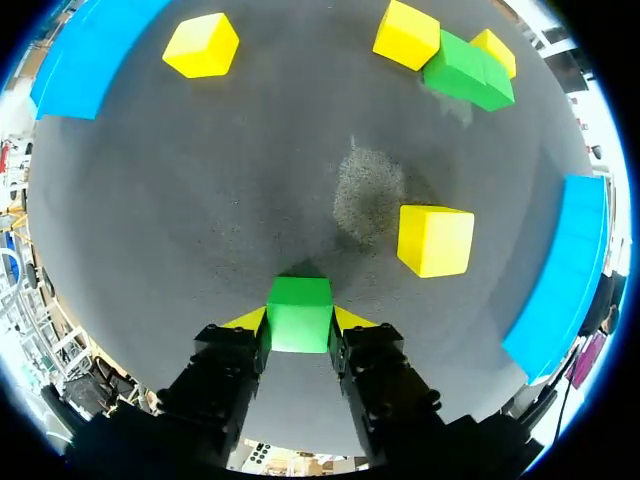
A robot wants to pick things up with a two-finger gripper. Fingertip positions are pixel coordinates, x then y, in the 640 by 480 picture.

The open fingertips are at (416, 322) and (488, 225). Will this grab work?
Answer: No

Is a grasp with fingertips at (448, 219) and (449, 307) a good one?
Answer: No

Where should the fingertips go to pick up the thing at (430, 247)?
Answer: [[406, 291], [427, 168]]

